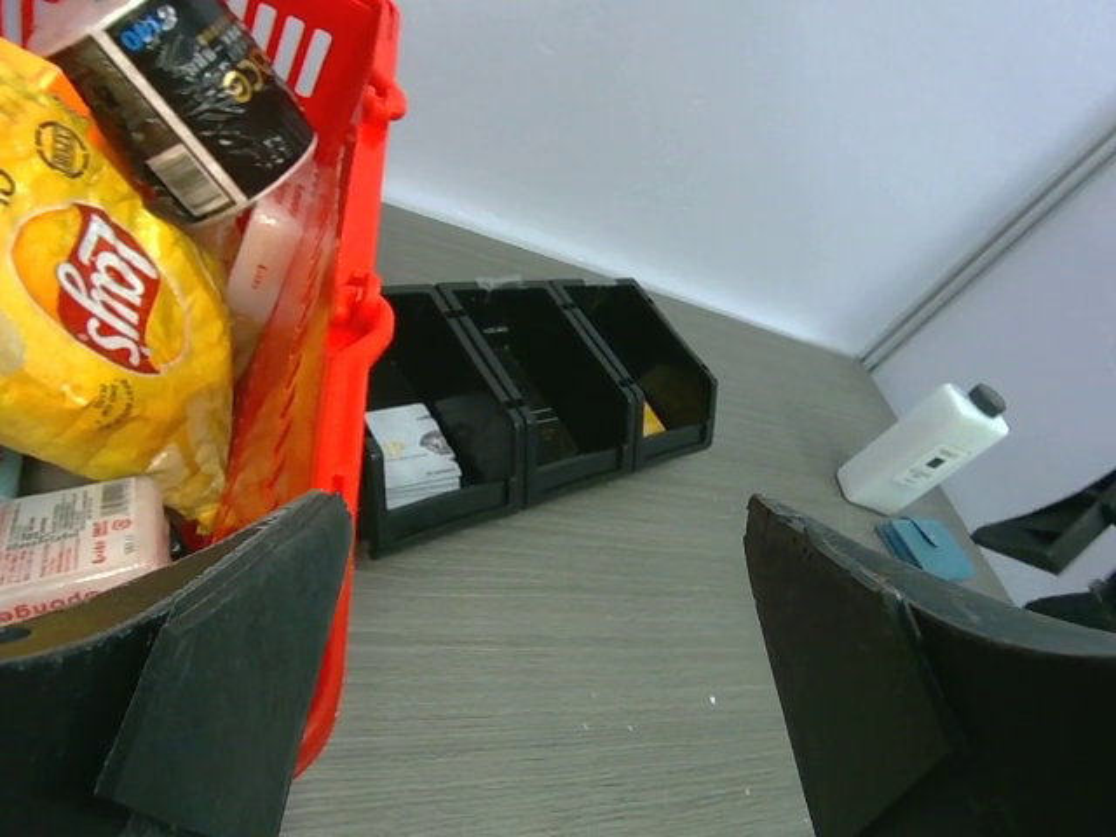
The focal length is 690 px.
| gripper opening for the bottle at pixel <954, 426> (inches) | 3.1 |
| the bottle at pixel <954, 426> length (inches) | 7.2 |
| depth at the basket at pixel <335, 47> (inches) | 16.1 |
